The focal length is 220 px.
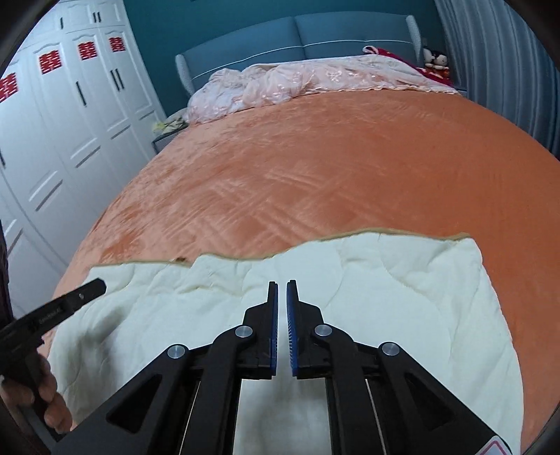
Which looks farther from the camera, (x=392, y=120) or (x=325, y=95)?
(x=325, y=95)

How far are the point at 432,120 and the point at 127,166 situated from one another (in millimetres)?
1839

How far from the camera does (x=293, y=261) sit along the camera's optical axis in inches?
7.98

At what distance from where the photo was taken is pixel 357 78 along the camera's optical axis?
36.73 inches

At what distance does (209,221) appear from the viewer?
1.178 ft

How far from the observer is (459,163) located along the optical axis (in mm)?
308

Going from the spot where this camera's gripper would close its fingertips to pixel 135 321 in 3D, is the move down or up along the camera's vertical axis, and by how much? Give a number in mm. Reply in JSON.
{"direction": "down", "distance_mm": 59}

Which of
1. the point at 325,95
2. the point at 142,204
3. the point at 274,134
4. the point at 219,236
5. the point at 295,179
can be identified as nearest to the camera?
the point at 219,236

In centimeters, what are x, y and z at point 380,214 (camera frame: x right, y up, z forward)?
(13.1, 2.8, 26.9)

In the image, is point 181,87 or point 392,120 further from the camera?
point 181,87

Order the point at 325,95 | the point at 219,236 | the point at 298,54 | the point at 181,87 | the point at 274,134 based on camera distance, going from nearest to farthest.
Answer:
the point at 219,236
the point at 274,134
the point at 325,95
the point at 298,54
the point at 181,87

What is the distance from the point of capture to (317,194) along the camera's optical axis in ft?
1.09

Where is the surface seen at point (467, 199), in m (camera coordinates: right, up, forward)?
(0.287, 0.056, 0.242)

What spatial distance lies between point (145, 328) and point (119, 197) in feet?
2.21

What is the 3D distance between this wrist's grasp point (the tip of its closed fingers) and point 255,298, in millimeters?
67

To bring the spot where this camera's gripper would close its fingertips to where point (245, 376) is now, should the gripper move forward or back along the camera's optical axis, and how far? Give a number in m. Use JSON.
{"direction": "back", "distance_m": 0.067}

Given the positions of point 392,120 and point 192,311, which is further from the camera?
point 392,120

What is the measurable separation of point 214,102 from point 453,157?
1.26 m

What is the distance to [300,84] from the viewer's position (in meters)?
0.97

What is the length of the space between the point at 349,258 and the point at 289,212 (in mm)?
154

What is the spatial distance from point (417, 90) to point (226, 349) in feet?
4.53

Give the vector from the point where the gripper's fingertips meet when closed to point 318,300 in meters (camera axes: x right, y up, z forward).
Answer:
(0.026, -0.013, 0.031)

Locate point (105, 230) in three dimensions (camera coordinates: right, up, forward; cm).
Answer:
(-50.8, 1.5, 47.0)

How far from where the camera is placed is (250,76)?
3.459 feet

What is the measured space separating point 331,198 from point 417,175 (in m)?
0.16

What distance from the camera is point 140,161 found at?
1418 millimetres

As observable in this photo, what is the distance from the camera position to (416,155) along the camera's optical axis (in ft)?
1.17
